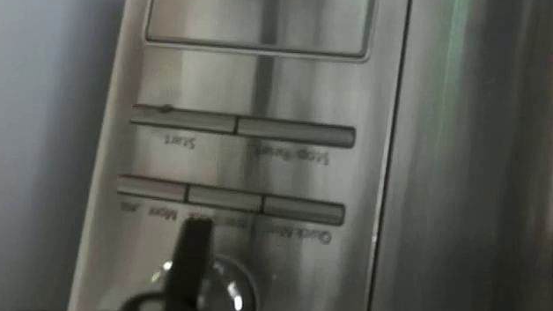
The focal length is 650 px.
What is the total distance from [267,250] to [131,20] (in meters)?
0.086

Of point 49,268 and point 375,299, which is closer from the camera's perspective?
point 375,299

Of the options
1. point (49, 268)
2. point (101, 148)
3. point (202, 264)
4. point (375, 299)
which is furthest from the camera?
point (49, 268)

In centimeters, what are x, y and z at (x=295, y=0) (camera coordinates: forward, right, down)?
(19.5, 0.6, -4.7)

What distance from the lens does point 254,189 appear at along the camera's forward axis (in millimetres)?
188

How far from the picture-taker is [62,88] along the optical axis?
25.5cm

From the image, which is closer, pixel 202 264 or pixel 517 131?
pixel 202 264

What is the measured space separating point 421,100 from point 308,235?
0.049 metres

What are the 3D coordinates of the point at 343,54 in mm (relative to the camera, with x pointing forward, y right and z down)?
(190, 20, -30)

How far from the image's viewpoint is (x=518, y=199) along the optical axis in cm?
17.3

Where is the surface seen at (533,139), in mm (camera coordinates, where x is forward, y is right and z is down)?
(175, 69, -4)

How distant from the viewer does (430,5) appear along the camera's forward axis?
0.613 ft

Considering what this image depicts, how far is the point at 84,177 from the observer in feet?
0.907

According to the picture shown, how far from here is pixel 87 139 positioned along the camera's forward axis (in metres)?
0.277

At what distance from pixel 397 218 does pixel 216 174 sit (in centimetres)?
5.4

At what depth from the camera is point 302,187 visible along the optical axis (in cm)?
18.5

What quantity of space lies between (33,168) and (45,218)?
0.88 inches

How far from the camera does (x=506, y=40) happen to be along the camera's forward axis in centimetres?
18.1

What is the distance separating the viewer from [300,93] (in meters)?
0.190

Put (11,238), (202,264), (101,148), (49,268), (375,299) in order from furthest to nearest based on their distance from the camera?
1. (49,268)
2. (11,238)
3. (101,148)
4. (375,299)
5. (202,264)

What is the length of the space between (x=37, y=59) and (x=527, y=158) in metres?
0.172

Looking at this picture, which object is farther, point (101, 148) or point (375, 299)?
point (101, 148)

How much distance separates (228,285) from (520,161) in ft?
0.280
